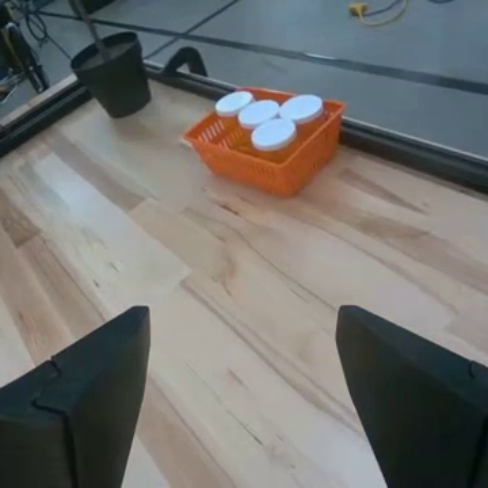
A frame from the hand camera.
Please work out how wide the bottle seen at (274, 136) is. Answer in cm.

roughly 4.3 cm

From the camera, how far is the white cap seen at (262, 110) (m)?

roughly 0.475 m

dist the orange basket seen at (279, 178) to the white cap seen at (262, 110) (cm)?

roughly 8.7 cm

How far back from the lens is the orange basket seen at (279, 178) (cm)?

roughly 44.1 cm

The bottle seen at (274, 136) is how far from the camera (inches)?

roughly 17.1 in

